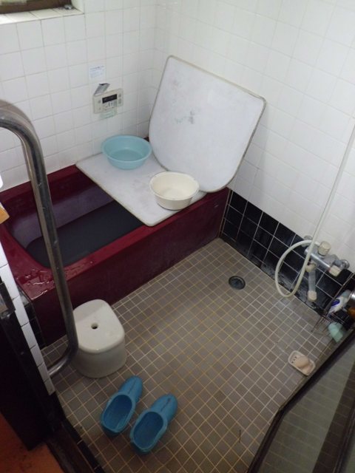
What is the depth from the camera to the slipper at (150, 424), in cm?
149.5
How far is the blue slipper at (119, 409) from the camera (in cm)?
153.0
